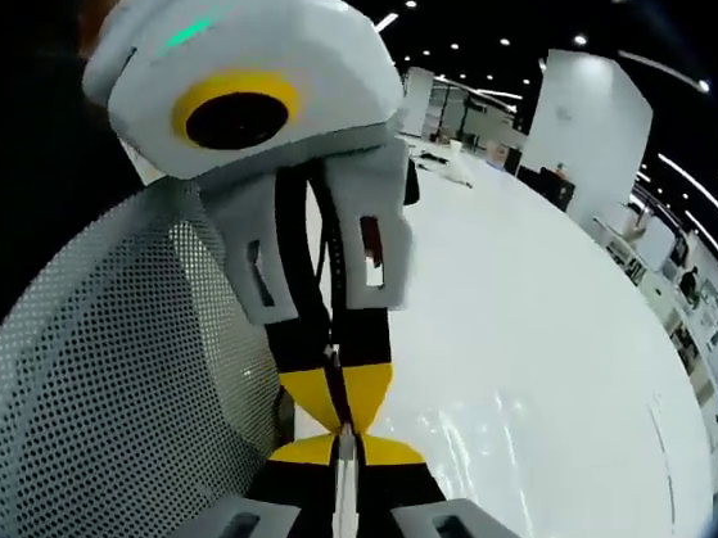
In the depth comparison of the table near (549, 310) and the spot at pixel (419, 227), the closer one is the table near (549, 310).
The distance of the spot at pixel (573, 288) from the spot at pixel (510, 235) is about 19.0 cm.
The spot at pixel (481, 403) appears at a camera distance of 20.8 cm.
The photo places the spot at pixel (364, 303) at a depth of 10.1 cm.
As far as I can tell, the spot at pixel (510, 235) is 55.4 cm from the camera.
